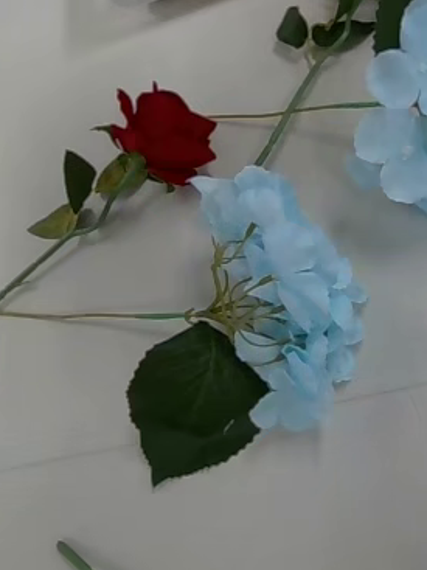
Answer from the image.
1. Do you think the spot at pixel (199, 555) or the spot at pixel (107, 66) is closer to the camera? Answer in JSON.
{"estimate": "spot at pixel (199, 555)"}
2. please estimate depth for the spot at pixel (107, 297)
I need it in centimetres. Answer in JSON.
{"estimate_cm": 47}
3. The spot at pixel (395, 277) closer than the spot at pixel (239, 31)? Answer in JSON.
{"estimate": true}
